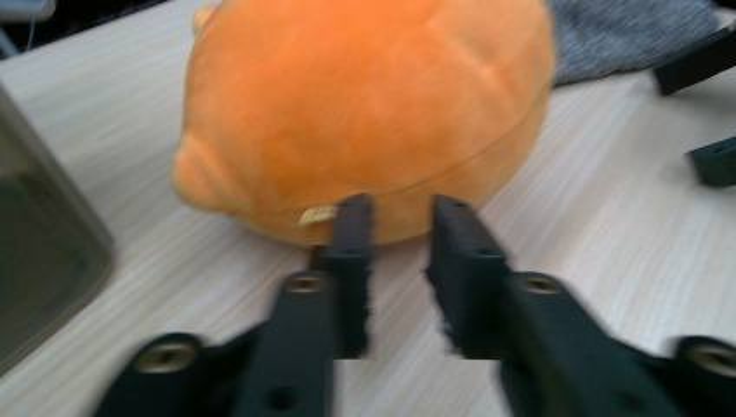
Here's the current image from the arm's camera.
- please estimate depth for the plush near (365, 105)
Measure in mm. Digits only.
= 112
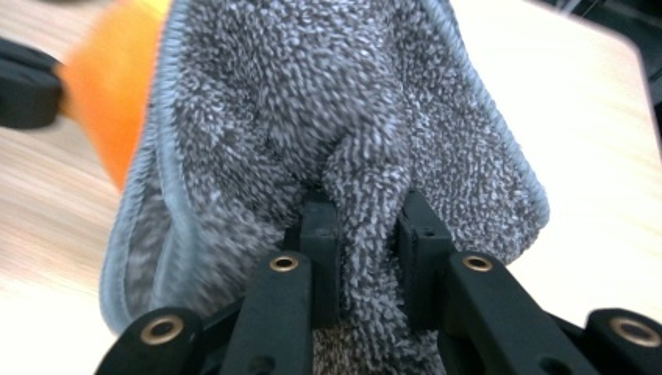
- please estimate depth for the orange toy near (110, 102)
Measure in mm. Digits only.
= 98
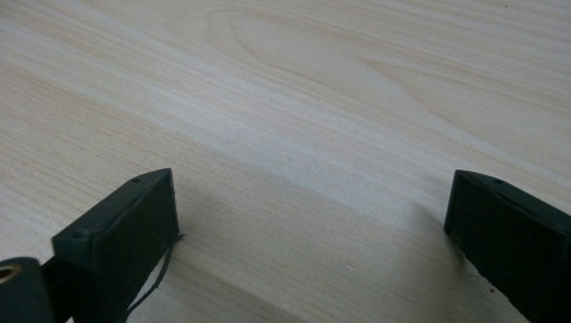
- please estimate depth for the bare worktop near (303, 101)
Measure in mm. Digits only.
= 125
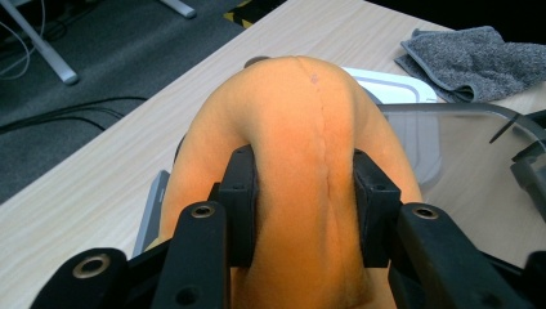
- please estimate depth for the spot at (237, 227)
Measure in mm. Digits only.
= 78
